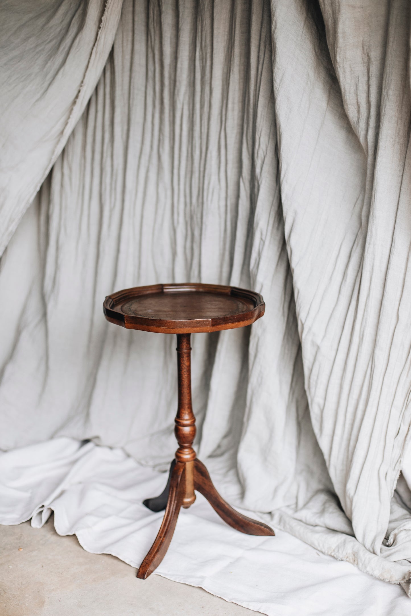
Give me the depth of the round wooden tabletop. (Unit: centimetres) Round it. Answer in JSON.
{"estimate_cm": 142}

Is the spot at column 403, row 28 or the spot at column 132, row 227 the nearer one? Answer in JSON.
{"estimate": "spot at column 403, row 28"}

Straight-line distance, the round wooden tabletop @ column 183, row 307 to the carved column detail @ column 185, row 416 in centimetres? Round it. Answer in JSON.
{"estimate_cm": 23}

the camera and the spot at column 1, row 74 less than 100 centimetres apart? Answer in JSON.
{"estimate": false}

Give me the range from the camera to the table leg foot @ column 166, row 522. (Unit: centimetres) Round it. Answer in JSON.
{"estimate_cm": 144}

I want to know how far the table leg foot @ column 166, row 522 is from the spot at column 1, row 74. (Unit: centimetres) Round it. Answer in JSON.
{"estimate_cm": 101}

I want to know how far the spot at column 132, row 227 is from the spot at column 93, row 508. (Unit: centimetres) Round it. Answer in JSON.
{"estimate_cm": 68}

